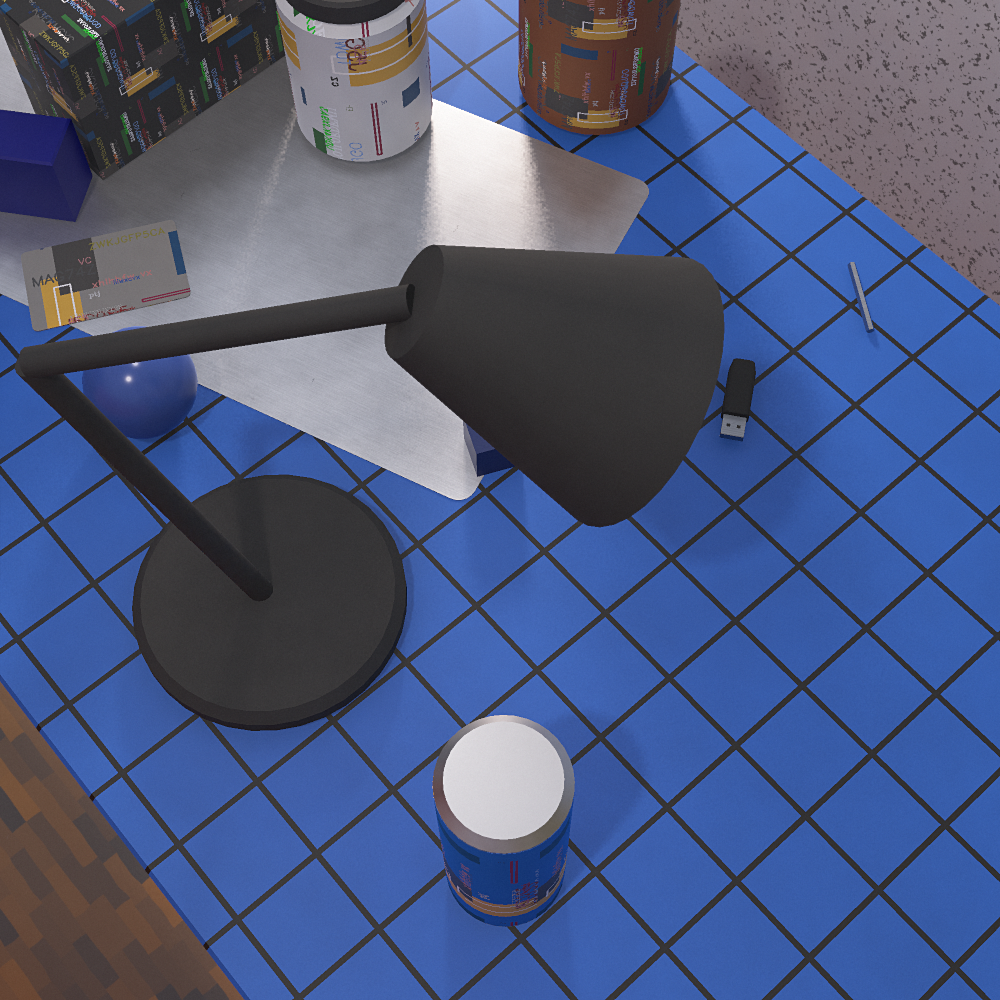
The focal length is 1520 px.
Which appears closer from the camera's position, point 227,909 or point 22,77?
point 227,909

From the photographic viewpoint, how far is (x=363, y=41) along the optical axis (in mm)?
780

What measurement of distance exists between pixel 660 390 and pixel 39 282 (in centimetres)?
46.0

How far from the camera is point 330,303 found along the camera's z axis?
0.51 m

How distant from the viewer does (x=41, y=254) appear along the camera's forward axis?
33.05 inches

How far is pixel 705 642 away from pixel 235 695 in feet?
0.73

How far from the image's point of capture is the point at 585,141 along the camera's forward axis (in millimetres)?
875

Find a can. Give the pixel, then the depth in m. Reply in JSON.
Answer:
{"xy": [504, 817], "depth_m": 0.557}

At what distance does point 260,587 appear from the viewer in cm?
71.6

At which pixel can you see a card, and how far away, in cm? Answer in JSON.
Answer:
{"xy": [104, 275], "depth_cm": 83.3}

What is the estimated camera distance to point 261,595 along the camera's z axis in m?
0.72

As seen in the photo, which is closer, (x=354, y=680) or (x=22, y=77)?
(x=354, y=680)

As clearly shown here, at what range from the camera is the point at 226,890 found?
67.9 centimetres

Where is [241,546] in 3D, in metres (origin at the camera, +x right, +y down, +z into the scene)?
(-0.125, 0.023, 0.738)

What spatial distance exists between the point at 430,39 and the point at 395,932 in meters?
0.53

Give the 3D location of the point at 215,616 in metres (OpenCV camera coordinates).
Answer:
(-0.135, 0.055, 0.721)

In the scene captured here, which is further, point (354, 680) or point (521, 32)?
point (521, 32)

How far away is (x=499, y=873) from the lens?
22.91 inches

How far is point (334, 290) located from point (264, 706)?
9.67 inches
